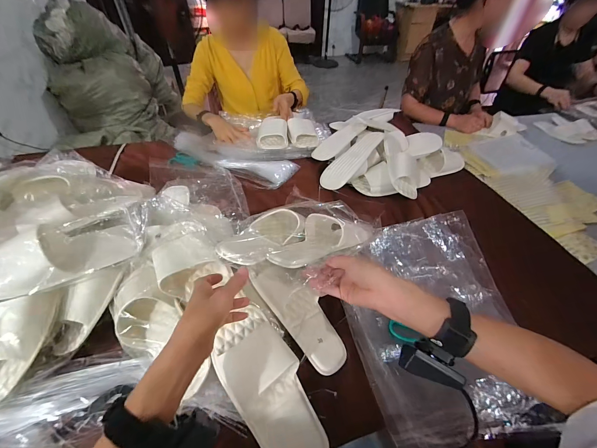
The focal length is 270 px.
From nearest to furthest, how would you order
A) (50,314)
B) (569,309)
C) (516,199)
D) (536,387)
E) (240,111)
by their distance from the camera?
(536,387) < (50,314) < (569,309) < (516,199) < (240,111)

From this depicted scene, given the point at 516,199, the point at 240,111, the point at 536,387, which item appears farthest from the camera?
the point at 240,111

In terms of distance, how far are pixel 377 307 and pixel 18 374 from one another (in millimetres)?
512

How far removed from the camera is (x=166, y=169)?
64.5 centimetres

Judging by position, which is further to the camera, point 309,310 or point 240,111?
point 240,111

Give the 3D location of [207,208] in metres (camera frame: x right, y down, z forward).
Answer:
(-0.196, -0.033, 0.575)

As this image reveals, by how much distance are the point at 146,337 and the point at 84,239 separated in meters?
0.195

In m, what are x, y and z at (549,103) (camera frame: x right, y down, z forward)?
(1.732, -0.834, 1.845)

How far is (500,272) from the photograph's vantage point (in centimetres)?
89.0

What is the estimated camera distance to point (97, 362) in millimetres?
464

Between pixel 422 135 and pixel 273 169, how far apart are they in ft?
1.647

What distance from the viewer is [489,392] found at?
0.419 metres

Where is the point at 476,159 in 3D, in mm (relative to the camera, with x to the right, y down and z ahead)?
(741, -267, 1115)

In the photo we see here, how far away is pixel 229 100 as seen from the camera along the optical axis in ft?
4.147

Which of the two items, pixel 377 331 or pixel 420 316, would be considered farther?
pixel 377 331

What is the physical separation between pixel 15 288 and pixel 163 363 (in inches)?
13.24

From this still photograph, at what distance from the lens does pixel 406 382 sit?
1.365ft

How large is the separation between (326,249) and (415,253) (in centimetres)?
20.7

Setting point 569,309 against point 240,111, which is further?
point 240,111

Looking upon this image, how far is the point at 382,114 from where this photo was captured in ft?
3.668

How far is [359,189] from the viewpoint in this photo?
0.782 meters

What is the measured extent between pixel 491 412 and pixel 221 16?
144.3 cm

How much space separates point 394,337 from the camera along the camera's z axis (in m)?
0.483
